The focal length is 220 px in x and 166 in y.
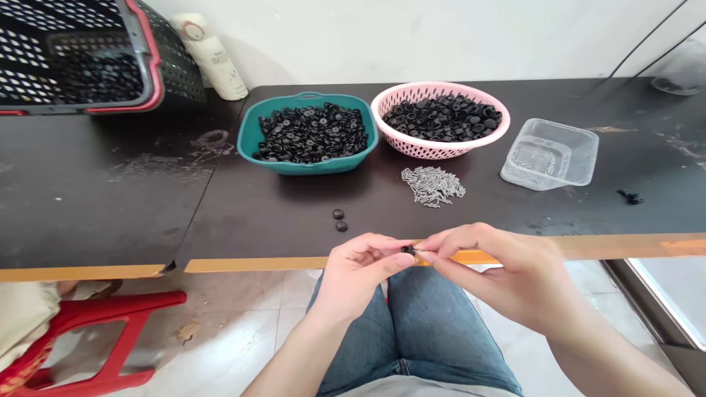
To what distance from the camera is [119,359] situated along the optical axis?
0.719 m

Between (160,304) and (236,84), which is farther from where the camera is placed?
(160,304)

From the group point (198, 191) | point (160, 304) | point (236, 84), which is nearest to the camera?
point (198, 191)

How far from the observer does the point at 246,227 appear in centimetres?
35.1

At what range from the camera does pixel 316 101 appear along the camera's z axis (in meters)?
0.414

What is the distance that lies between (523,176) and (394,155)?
24.8 centimetres

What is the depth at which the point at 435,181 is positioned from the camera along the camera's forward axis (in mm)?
379

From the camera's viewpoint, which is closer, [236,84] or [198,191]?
[198,191]

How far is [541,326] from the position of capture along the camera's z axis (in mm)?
142

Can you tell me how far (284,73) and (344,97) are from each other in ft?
0.888

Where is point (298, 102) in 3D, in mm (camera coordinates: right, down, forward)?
(-101, -236, 415)

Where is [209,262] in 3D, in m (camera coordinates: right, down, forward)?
(-0.202, 0.119, 0.320)

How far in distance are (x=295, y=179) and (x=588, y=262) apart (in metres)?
1.532

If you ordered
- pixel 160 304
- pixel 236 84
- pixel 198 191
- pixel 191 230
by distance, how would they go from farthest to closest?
1. pixel 160 304
2. pixel 236 84
3. pixel 198 191
4. pixel 191 230

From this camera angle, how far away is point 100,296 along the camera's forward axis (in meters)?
0.841

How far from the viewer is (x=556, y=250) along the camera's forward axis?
14.4 cm

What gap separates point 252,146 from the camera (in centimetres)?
36.6

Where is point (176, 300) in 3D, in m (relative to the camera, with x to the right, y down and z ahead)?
(-0.754, 0.580, 0.974)

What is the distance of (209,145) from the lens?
1.495 feet

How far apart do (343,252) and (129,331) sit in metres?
1.065

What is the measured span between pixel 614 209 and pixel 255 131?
62.3 centimetres

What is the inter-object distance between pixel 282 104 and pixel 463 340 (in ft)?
2.085
